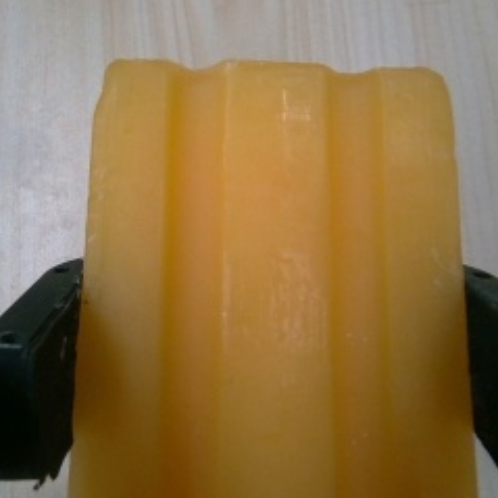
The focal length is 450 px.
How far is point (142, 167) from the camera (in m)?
0.080
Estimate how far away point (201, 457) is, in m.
0.073
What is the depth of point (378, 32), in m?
0.187
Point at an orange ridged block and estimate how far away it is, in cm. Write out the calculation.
Pixel: (276, 384)
Opposite edges: (86, 280), (461, 280)
Span in the image = 461 - 86 = 375 px
True span ≈ 6.5 cm
Distance from the camera = focal length × true span / span in the image = 450 × 6.5 / 375 = 7.8 cm
